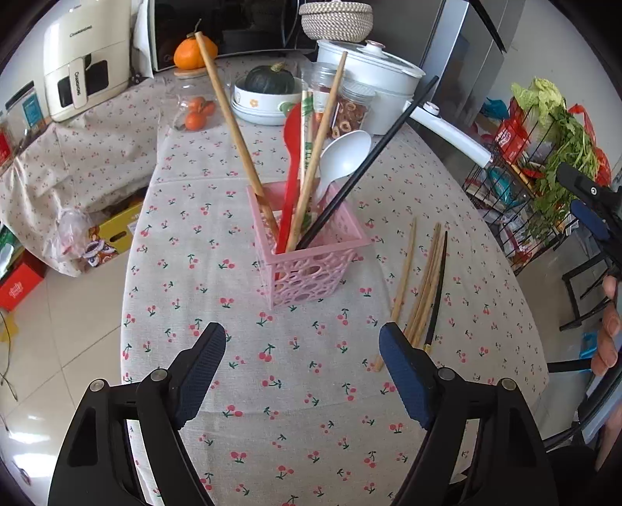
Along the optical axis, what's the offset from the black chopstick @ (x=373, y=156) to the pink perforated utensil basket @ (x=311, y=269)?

approximately 27 mm

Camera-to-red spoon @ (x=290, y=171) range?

approximately 185 mm

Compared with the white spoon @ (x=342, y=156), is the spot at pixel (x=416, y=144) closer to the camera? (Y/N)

N

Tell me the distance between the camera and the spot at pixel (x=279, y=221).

approximately 219 mm

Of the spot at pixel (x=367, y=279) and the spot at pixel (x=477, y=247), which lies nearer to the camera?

the spot at pixel (x=367, y=279)

